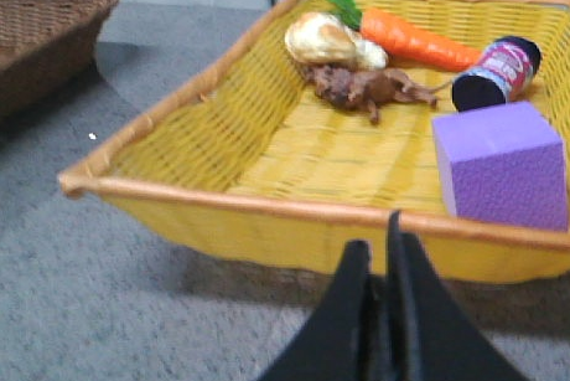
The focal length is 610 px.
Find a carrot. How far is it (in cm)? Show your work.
Location: (402, 39)
Opposite edges: (385, 50), (399, 17)
Apparent span = sqrt((399 - 385)**2 + (50 - 17)**2) = 36 px
Physical span ~ 3.5 cm
Depth = focal length * physical span / apparent span = 610 * 3.5 / 36 = 59.3 cm
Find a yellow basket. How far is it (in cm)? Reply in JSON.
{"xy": [242, 168], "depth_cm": 42.9}
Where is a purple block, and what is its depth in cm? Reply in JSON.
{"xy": [501, 156], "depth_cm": 31.5}
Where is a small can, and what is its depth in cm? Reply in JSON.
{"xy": [506, 68], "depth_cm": 48.3}
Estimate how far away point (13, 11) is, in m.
0.643
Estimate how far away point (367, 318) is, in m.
0.089
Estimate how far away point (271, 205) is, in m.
0.282
